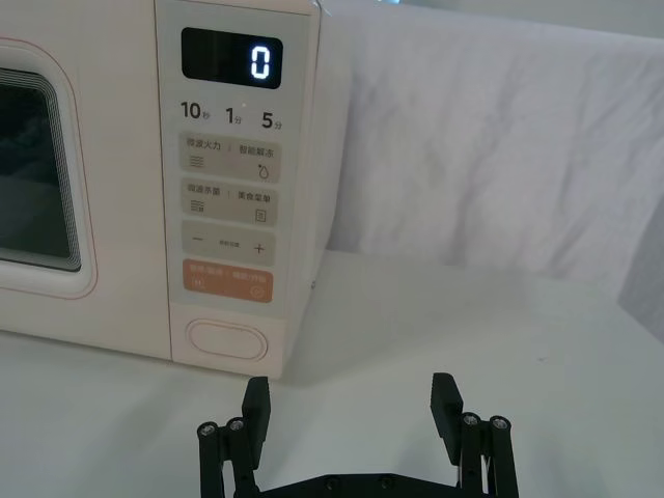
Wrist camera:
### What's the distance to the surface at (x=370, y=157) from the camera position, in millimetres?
Roughly 561 mm.

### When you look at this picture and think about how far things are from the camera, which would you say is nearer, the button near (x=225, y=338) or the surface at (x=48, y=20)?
The surface at (x=48, y=20) is closer to the camera.

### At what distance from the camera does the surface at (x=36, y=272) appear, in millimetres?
278 mm, roughly.

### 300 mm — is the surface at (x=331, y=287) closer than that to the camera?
No.

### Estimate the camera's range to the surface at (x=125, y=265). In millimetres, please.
Maybe 264 mm.

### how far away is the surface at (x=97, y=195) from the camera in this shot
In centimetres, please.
It's about 24.7 cm away.

